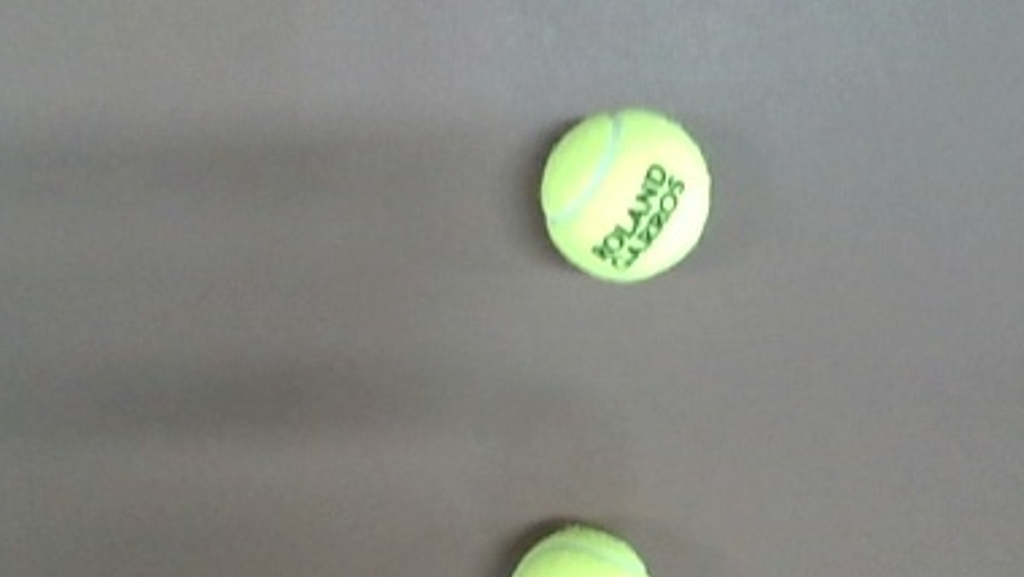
I'm wondering whether the ball near (626, 192) is less wide than 3 cm.
nope
What depth does the camera see the ball near (626, 192) at? (in cm)
39.8 cm
